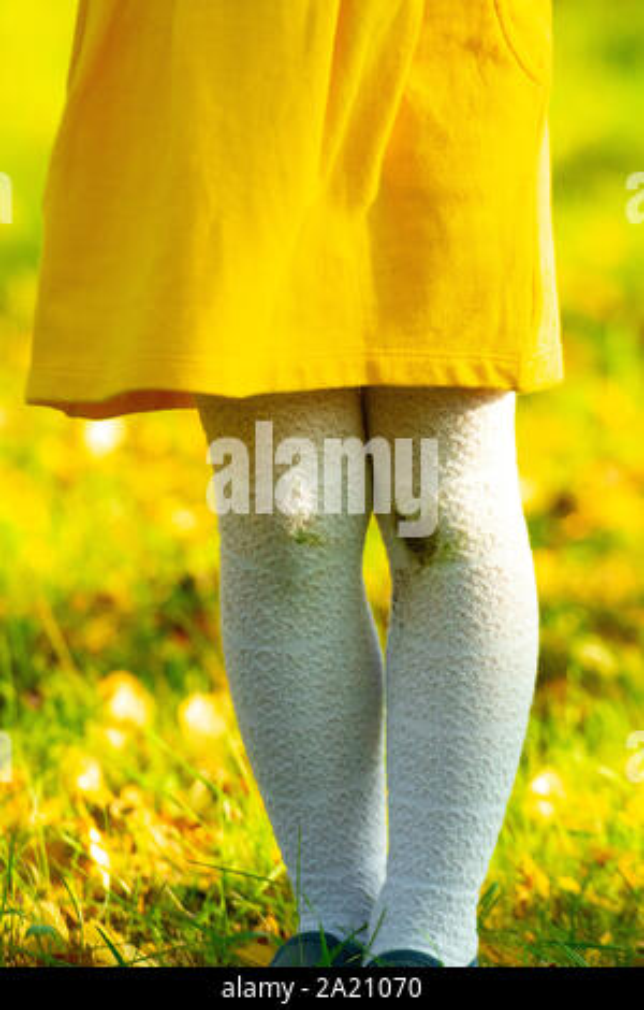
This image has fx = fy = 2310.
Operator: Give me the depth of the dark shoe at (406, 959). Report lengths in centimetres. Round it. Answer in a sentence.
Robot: The dark shoe at (406, 959) is at a depth of 126 cm.
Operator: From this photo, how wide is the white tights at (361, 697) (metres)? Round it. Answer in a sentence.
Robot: The width of the white tights at (361, 697) is 0.17 m.
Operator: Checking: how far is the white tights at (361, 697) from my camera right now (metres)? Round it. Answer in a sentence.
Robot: The distance from the camera to the white tights at (361, 697) is 1.31 m.
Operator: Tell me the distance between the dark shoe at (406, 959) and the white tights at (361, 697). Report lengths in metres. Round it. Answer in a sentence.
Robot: In the real scene, the dark shoe at (406, 959) and the white tights at (361, 697) are separated by 0.15 m, point to point.
